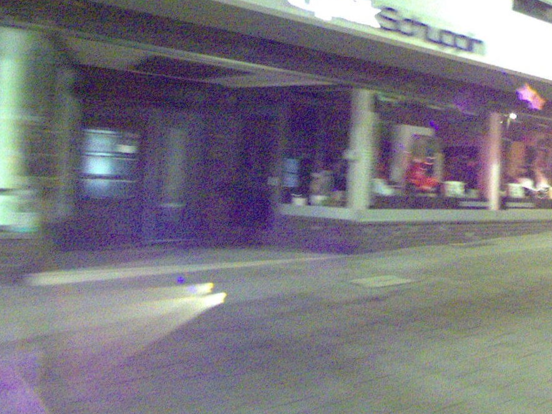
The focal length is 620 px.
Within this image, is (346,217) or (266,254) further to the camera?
(346,217)

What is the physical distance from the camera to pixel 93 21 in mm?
7125

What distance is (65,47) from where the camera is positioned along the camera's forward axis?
27.1 feet

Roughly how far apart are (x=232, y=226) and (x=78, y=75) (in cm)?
479

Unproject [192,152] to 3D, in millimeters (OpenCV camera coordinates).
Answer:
(-1363, -896, 10614)

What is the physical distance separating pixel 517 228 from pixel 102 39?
830cm

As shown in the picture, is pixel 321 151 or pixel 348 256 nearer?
pixel 348 256

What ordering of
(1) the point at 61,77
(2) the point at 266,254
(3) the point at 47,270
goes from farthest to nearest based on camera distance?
1. (2) the point at 266,254
2. (1) the point at 61,77
3. (3) the point at 47,270

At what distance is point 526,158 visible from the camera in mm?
12877

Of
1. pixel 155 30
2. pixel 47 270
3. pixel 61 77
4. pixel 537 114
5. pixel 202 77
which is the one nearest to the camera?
pixel 47 270

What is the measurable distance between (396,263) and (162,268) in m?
3.04

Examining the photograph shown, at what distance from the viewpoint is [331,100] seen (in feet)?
52.3

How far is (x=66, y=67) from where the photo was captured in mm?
8213

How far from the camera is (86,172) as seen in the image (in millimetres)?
9618

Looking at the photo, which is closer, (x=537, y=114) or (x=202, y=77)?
(x=202, y=77)

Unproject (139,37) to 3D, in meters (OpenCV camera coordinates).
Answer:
(-1.57, -1.92, 7.41)

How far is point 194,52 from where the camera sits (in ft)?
25.4

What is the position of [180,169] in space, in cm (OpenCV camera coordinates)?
(-155, -61, 1060)

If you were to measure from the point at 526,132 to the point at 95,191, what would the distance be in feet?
33.8

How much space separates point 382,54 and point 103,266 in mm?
4759

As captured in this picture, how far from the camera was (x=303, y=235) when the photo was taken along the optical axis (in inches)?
390

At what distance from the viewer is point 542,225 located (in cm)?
1211

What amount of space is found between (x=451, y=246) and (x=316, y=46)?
3.83m
